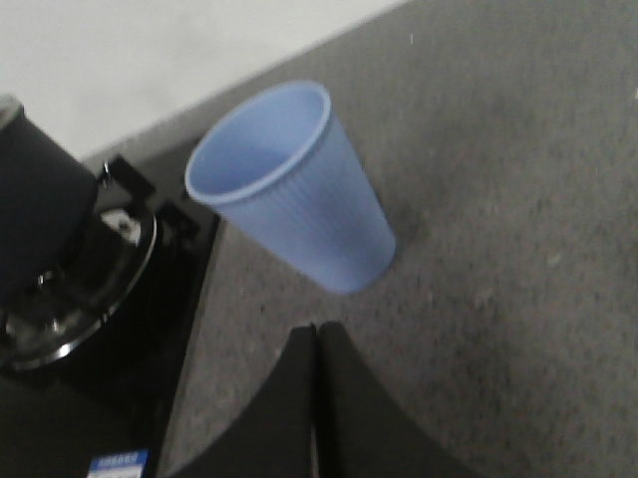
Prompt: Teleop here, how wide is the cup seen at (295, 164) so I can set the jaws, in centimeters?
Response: 6.5 centimeters.

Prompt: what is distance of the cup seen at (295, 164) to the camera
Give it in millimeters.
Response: 201 millimeters.

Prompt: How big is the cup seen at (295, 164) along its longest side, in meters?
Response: 0.116 meters.

